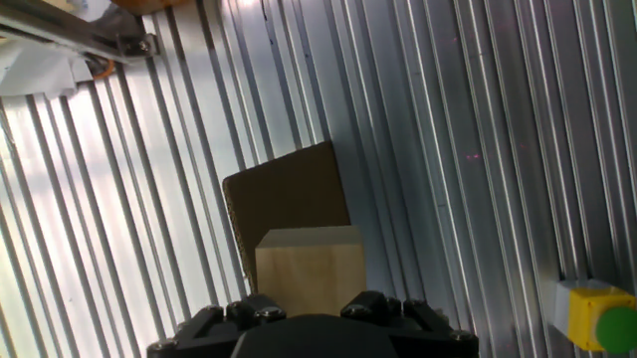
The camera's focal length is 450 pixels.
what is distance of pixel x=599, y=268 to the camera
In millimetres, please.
640
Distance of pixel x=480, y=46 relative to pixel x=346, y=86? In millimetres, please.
185
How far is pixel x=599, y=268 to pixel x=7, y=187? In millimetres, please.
812
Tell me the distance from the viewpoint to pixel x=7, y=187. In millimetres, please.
585
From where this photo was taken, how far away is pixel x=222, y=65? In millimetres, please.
585
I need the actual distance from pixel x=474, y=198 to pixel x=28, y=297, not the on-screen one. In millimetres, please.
617
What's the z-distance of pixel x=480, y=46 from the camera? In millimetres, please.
600
